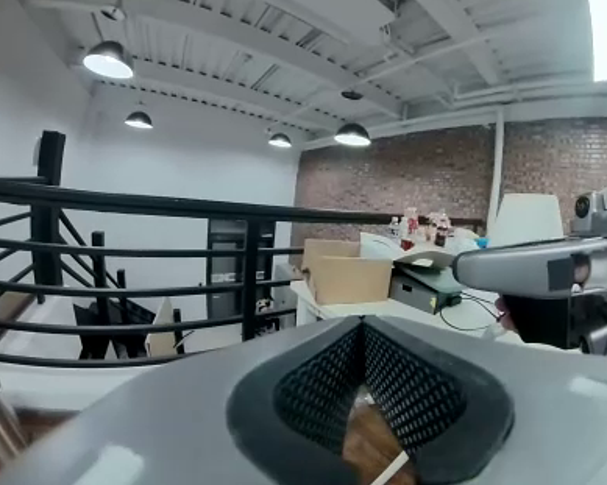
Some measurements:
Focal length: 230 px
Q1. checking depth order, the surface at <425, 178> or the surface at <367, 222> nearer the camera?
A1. The surface at <367, 222>

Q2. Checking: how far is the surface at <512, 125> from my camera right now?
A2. 2.06 meters

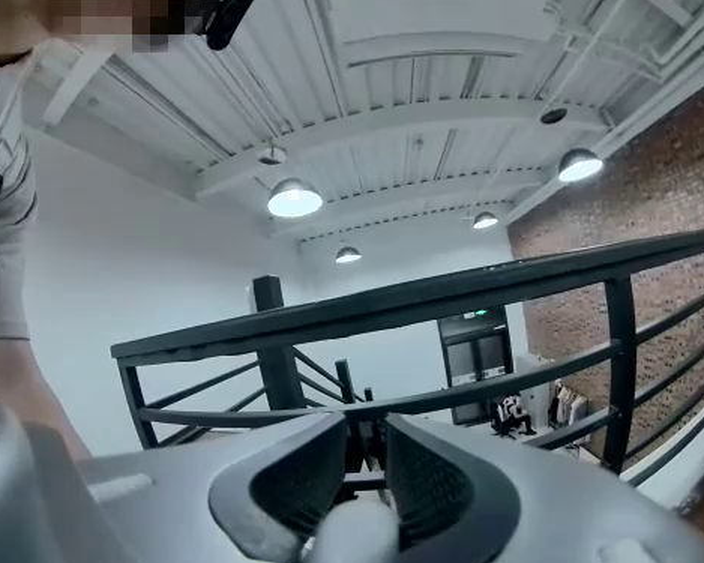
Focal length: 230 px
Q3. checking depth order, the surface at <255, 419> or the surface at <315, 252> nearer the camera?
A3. The surface at <255, 419>

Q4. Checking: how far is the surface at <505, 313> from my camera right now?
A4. 5.32 meters

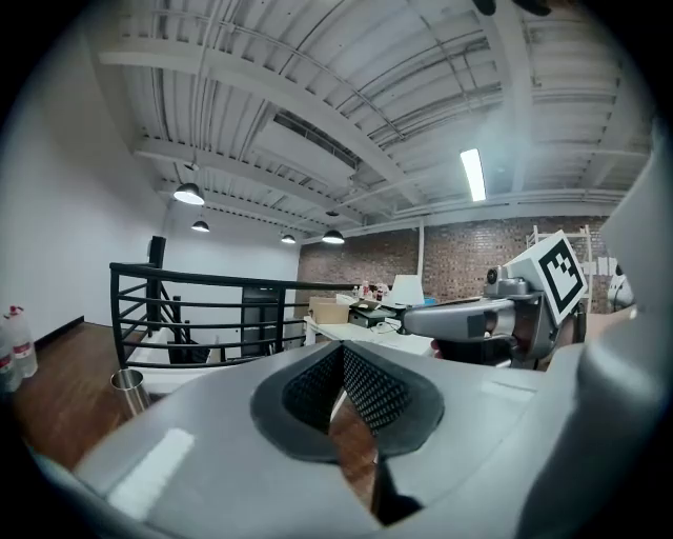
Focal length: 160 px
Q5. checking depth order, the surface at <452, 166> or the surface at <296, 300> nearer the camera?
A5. The surface at <452, 166>

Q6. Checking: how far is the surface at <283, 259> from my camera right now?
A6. 6.98 meters

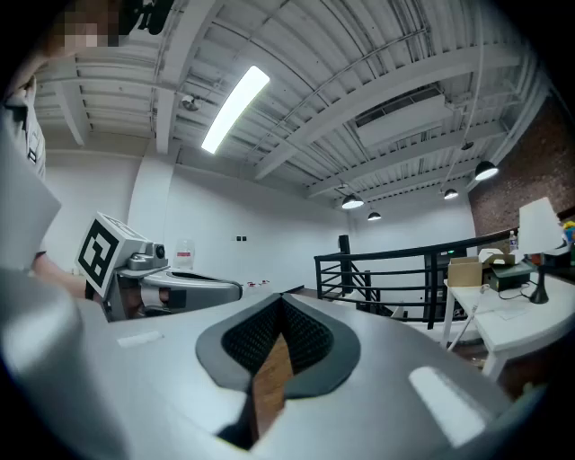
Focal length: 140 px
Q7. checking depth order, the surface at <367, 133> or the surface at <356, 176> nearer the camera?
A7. The surface at <367, 133>

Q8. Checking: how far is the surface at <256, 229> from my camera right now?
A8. 2.88 meters

